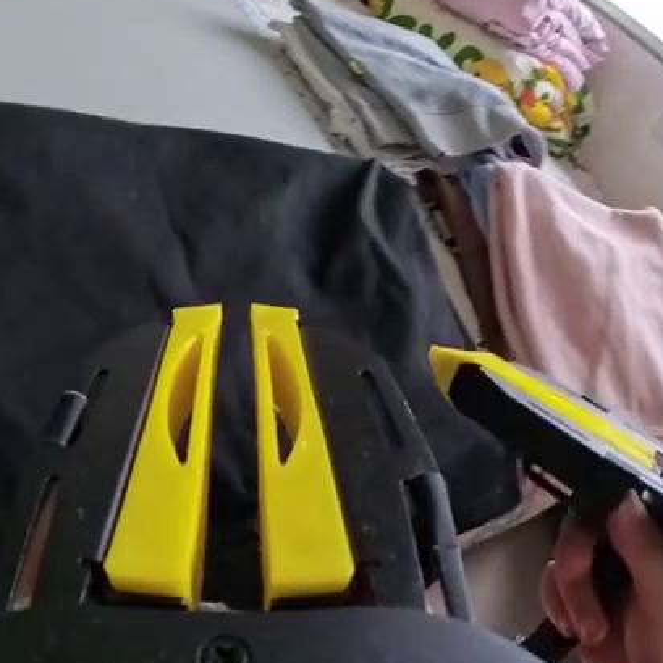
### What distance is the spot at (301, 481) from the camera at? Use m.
0.078 m

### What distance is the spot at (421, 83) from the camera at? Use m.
0.578 m

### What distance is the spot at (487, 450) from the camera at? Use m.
0.375 m

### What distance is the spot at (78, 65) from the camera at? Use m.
0.380 m

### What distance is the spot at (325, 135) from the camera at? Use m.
0.554 m

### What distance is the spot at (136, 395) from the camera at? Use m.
0.086 m

